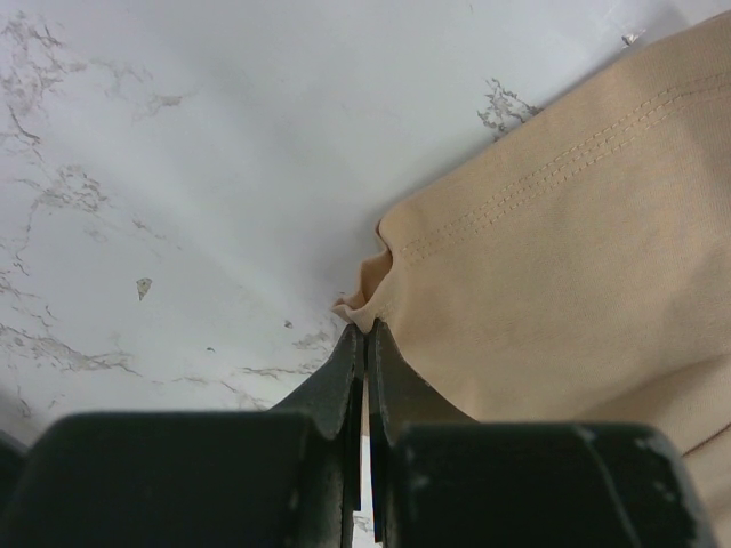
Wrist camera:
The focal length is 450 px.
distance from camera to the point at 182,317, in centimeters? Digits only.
18.6

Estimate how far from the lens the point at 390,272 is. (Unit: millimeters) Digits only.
155

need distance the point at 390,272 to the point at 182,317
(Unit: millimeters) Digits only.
93

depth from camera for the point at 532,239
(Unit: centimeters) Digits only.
15.2

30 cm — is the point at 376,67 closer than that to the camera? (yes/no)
Yes.

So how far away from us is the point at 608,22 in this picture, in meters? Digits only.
0.123

